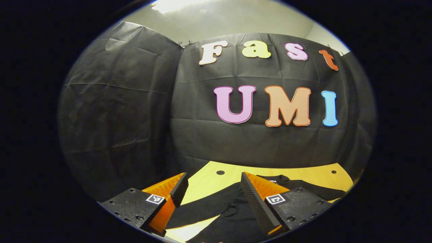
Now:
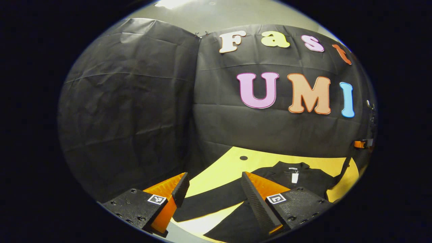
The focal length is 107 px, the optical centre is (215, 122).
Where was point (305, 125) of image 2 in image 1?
[283, 138]
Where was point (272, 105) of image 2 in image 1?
[248, 120]
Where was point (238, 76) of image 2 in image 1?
[215, 90]
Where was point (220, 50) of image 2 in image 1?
[199, 62]
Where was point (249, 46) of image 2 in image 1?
[229, 57]
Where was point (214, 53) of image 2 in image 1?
[194, 64]
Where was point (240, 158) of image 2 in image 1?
[217, 172]
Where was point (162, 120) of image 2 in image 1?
[138, 134]
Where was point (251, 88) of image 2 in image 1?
[228, 102]
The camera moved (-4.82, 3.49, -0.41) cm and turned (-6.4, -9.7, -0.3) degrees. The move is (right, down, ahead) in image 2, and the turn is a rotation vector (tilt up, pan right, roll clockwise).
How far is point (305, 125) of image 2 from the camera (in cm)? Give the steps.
Match in image 1: (283, 138)
Lens distortion: too large to triangulate
Depth ≈ 52.8 cm
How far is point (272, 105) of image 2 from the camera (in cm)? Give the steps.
Match in image 1: (248, 120)
Lens distortion: too large to triangulate
Depth ≈ 63.8 cm
